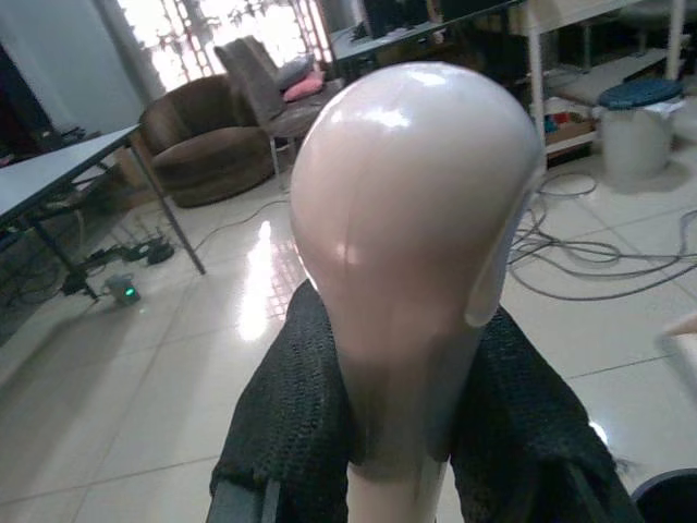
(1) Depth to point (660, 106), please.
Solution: 1296 mm
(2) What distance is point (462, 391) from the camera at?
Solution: 67 mm
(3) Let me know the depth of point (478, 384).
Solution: 69 mm
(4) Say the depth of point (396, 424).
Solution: 67 mm
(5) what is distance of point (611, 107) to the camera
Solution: 1355 mm
